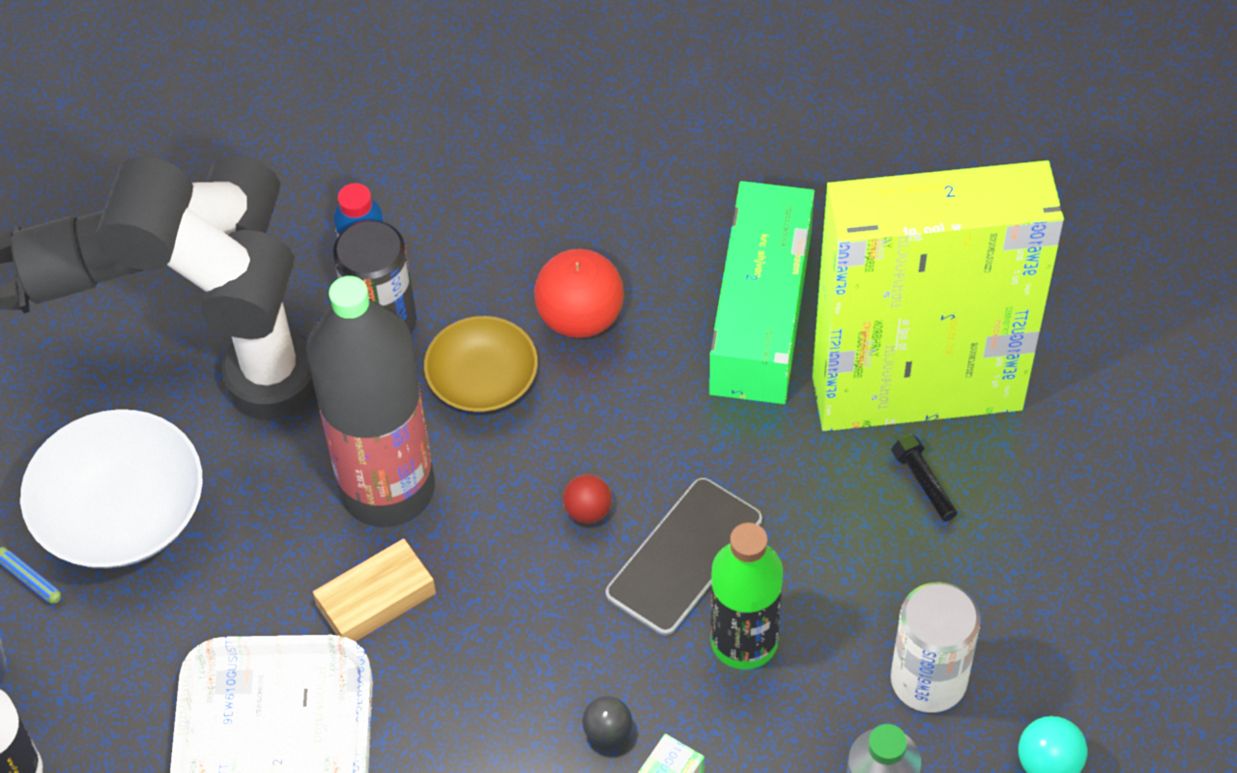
> Please give distance of the box at (933, 293) from the bowl at (111, 489). I need it in m.
About 0.77 meters, straight-line.
> Give an estimate of the distance between the phone at (679, 557) and the can at (934, 646). I need it in m.
The distance is about 0.28 meters.
> Range to the bowl at (111, 489) in m?
Close to 2.28 meters.
> Quick one: depth of the box at (933, 293) in m?
I'd estimate 2.13 meters.
> what is distance of the can at (934, 646) to the camera
I need it in m.
2.04 meters from the camera.
> Work out how far the phone at (679, 557) is from the camera's viewpoint. I need it in m.
Its depth is about 2.22 meters.
> Compute the depth of pixel (1118, 721) in camera coordinates. I need it in m.
It's 2.14 meters away.
> Not the pixel distance, the real one: how far is pixel (134, 481) from pixel (960, 219) in m?
The distance is about 0.79 meters.
